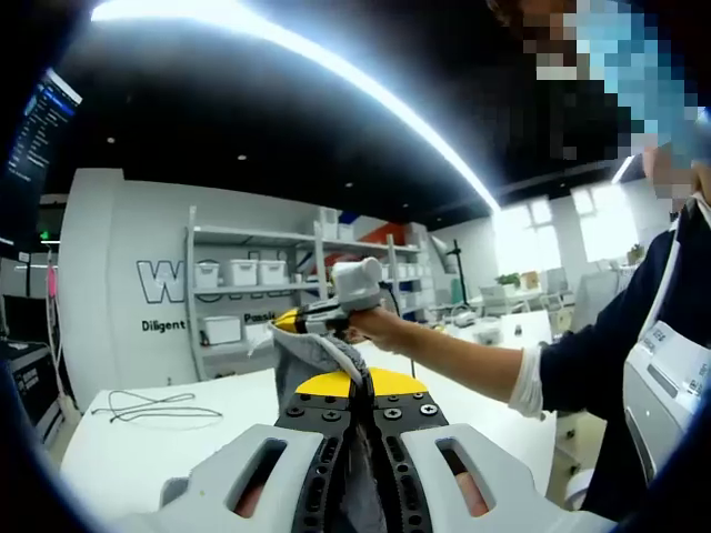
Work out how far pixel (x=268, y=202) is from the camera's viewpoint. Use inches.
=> Approximately 123.0in
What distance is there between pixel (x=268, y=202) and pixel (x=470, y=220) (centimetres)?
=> Approximately 505.6cm
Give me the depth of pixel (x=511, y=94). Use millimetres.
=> Approximately 1652mm
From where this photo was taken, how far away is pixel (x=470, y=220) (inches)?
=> Approximately 227.7in
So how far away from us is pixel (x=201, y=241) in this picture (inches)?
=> Approximately 84.5in
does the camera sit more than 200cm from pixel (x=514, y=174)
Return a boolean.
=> True
